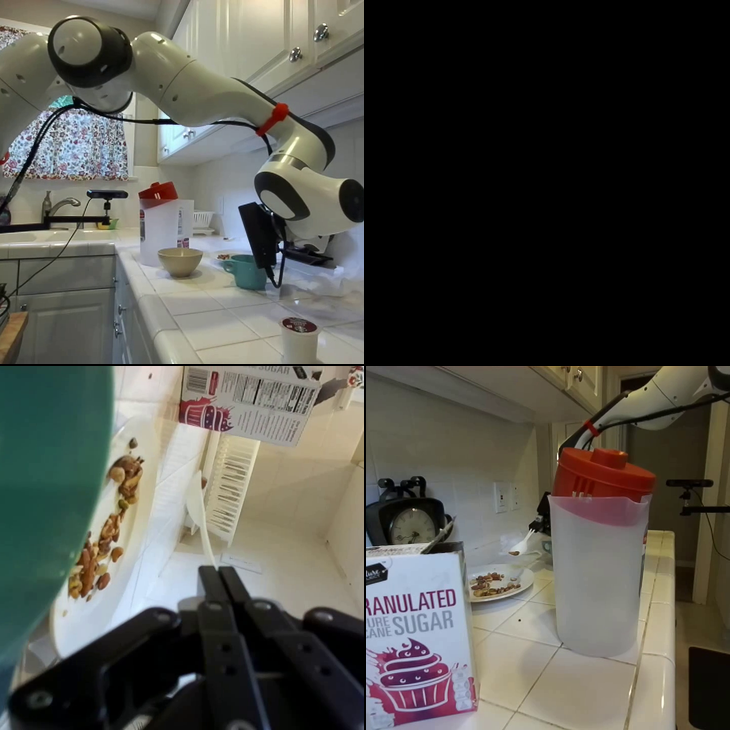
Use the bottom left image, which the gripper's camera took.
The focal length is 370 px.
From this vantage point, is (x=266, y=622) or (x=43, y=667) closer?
(x=266, y=622)

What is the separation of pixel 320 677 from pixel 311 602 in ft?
2.969

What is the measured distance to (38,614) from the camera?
0.370 feet

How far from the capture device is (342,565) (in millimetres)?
1192

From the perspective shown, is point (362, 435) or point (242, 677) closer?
point (242, 677)

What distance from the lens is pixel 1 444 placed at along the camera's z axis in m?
0.114

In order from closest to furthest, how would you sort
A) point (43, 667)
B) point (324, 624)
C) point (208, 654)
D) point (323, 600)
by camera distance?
point (208, 654) → point (324, 624) → point (43, 667) → point (323, 600)

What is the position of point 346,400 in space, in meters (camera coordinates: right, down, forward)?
(0.548, -0.493, 1.292)

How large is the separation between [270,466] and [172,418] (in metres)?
1.000

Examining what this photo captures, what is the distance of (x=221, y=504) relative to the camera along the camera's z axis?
1.114 meters

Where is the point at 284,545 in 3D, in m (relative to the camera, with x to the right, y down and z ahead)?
(0.347, -0.008, 1.296)

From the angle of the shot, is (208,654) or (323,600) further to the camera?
(323,600)

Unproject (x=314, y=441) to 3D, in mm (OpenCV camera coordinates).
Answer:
(468, -380, 1368)

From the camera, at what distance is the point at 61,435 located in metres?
0.113

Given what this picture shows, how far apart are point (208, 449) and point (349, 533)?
557mm

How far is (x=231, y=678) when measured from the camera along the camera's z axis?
86mm

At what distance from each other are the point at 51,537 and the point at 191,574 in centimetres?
80.1

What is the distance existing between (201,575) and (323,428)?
1.352 metres

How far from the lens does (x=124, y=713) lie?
0.328 feet

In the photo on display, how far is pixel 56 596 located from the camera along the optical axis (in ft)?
0.393

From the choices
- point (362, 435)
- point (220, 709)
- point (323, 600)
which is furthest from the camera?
point (362, 435)

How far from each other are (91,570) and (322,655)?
0.767 feet

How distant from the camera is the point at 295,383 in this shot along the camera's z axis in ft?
1.512
